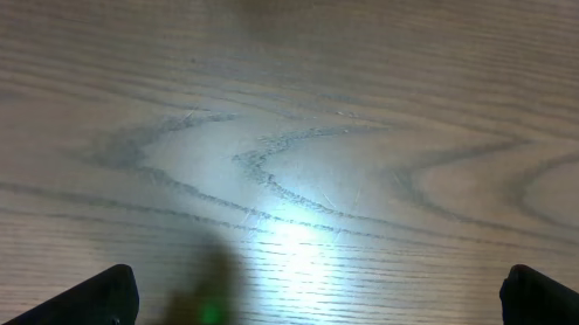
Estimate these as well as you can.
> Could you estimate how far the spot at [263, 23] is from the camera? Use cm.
25.2 cm
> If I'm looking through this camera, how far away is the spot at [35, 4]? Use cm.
24.7 cm
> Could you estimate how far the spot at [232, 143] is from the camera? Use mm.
276 mm
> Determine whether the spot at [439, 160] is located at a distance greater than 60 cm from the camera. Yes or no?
no
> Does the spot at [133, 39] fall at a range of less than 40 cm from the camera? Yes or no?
yes
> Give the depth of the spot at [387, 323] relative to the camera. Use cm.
32.8 cm
